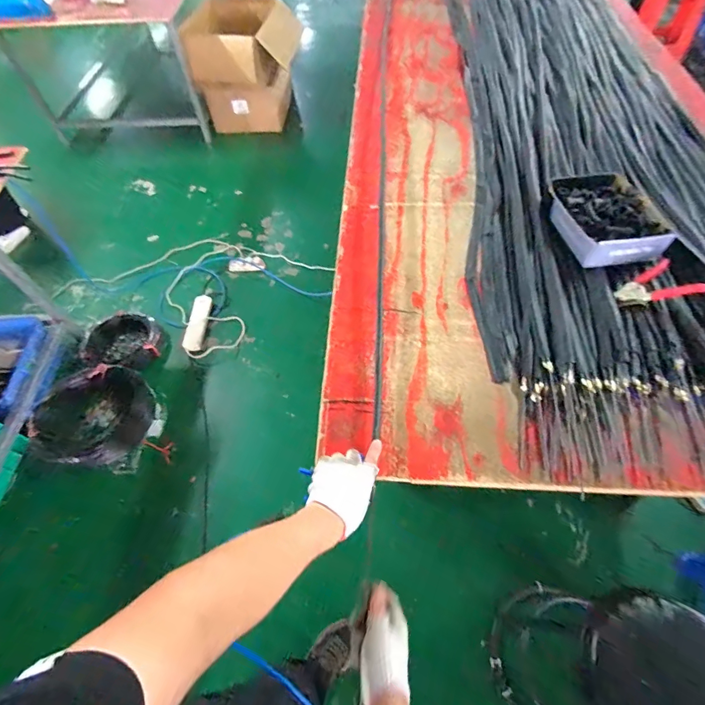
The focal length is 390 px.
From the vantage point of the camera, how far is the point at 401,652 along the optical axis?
1.781ft

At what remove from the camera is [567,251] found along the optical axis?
3.163ft

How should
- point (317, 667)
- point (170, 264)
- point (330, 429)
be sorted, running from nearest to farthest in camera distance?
point (330, 429), point (317, 667), point (170, 264)

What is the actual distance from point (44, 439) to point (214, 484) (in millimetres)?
664

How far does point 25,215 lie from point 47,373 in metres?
1.159

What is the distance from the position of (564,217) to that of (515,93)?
2.532ft

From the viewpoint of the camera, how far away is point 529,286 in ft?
3.005

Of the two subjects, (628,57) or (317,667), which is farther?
(628,57)

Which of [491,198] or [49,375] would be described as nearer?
[491,198]

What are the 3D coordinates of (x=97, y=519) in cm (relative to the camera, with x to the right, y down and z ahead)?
(-91.9, 60.1, 140.8)

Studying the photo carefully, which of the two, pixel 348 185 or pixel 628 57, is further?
pixel 628 57

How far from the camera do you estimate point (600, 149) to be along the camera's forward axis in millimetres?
1181

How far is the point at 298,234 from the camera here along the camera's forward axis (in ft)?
7.084

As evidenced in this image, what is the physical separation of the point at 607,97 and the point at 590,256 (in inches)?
32.49

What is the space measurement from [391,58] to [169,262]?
139.1 cm

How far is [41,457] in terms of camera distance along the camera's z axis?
4.771ft

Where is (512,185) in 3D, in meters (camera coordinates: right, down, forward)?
(0.455, -0.475, 1.127)

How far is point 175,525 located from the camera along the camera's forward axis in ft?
4.589

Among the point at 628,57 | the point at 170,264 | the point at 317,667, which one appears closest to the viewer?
the point at 317,667

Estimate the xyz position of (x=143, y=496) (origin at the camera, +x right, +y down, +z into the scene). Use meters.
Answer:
(-0.776, 0.537, 1.458)

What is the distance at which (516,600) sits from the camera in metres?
1.151

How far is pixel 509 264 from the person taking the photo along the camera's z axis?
37.98 inches

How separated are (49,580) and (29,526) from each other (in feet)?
0.657
